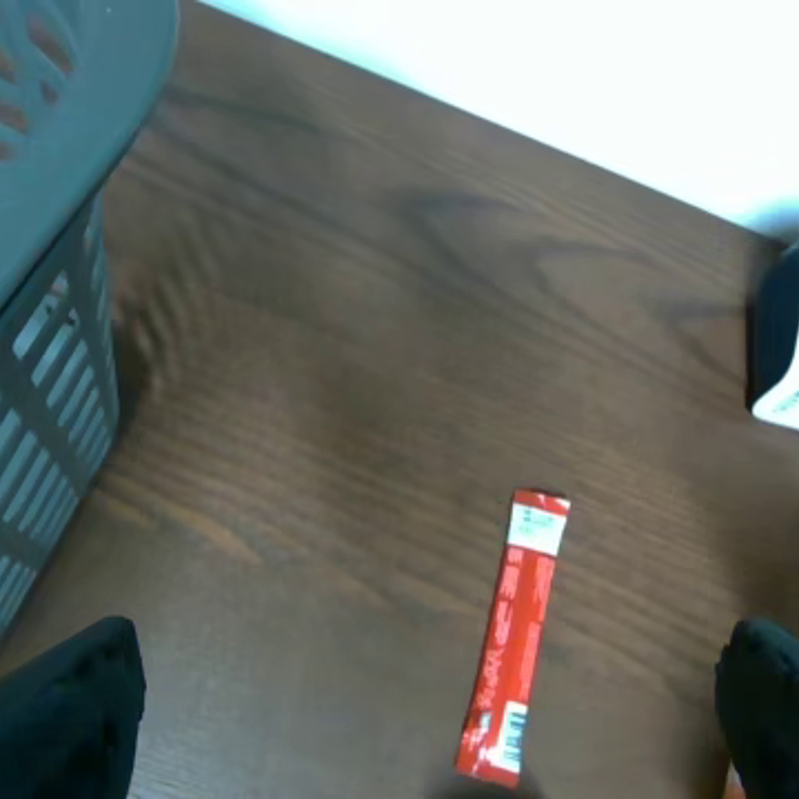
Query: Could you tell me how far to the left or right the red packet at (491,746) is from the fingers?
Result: Roughly 3.3 centimetres to the right.
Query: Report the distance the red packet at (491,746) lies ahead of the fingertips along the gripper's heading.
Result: I'd say 18.9 centimetres.
